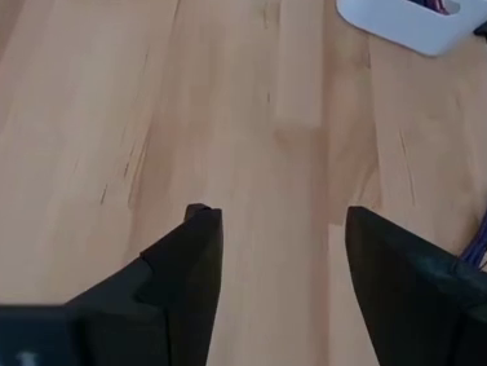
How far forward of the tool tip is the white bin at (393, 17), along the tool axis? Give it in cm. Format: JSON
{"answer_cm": 32.4}
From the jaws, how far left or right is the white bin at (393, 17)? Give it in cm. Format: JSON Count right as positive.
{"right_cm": 12.2}
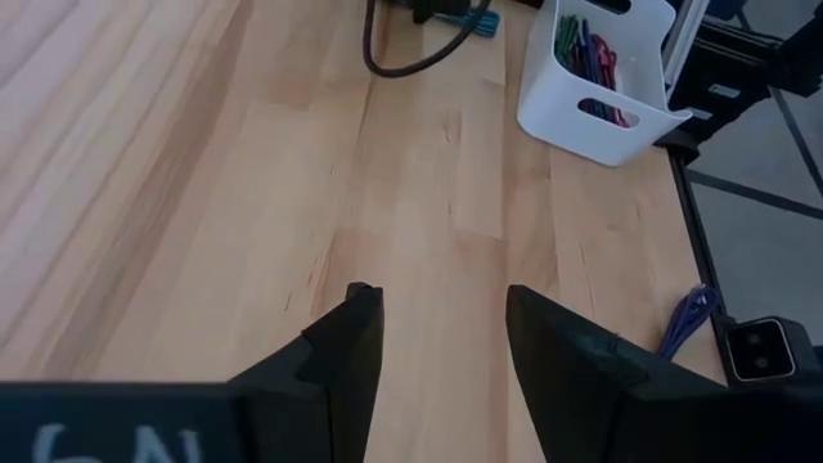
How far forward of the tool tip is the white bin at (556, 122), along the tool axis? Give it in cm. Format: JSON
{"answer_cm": 32.1}
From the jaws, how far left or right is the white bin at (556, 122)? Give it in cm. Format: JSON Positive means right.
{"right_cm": 12.6}
